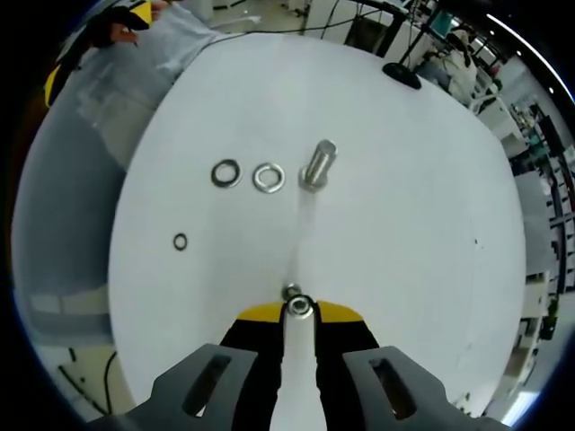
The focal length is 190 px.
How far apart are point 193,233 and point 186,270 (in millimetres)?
40

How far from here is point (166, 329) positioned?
15.2 centimetres

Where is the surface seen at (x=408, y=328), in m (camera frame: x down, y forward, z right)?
(0.145, 0.189, 0.151)

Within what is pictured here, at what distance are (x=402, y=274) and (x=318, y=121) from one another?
0.23 metres

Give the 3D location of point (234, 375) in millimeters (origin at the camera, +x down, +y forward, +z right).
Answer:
(48, 42, -19)

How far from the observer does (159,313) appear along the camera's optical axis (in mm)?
155

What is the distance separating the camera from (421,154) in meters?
0.26

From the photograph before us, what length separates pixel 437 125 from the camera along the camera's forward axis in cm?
29.1

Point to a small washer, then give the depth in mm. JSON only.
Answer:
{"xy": [300, 306], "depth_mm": 121}

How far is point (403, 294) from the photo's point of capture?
19.8cm

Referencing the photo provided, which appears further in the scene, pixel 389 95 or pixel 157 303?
pixel 389 95

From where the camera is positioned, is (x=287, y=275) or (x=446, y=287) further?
(x=446, y=287)

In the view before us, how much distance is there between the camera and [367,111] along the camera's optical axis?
0.26 meters

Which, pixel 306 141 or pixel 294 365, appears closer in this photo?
pixel 294 365

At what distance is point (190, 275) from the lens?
6.79 inches

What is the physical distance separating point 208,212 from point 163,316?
0.13 meters

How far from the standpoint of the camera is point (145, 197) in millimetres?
182

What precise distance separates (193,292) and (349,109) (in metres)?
0.32
